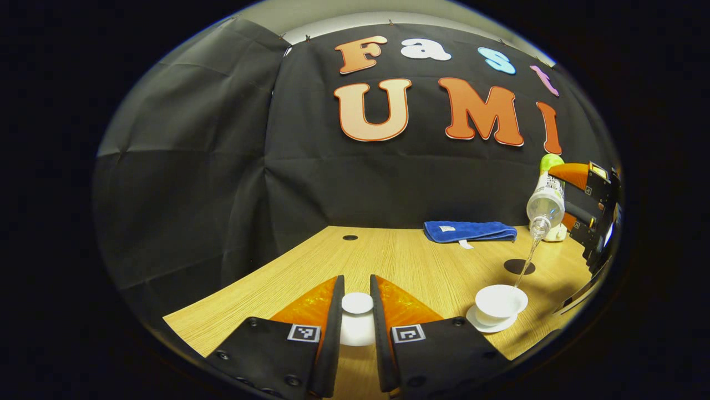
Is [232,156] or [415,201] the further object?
[415,201]

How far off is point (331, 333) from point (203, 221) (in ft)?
1.673

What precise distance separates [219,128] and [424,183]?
2.352 feet

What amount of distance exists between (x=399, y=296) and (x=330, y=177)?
60.9cm

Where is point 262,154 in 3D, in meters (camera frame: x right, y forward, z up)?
(-0.361, 0.606, 0.215)

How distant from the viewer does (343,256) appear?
0.439m

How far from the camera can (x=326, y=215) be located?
723mm

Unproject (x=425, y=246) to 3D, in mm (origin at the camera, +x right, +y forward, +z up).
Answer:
(214, 491, -149)

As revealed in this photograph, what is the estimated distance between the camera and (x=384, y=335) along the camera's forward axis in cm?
6.6

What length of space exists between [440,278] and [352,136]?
1.919 feet

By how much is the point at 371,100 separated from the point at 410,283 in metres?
0.672

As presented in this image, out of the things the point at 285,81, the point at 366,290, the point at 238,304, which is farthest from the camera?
the point at 285,81

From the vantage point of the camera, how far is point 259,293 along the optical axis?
0.785 feet

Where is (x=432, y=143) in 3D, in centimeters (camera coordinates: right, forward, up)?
(26.9, 53.8, 23.3)

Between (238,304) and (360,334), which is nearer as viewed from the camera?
(360,334)

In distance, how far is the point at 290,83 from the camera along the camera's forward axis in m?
0.589

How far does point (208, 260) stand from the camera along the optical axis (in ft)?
1.186

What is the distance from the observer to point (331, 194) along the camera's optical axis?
0.692m

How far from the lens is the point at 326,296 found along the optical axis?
11.0cm

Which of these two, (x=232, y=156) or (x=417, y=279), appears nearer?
(x=417, y=279)

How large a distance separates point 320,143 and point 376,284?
640 mm

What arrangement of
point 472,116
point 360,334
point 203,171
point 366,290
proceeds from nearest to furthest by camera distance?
point 360,334
point 366,290
point 203,171
point 472,116

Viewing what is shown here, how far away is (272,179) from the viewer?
2.144 ft
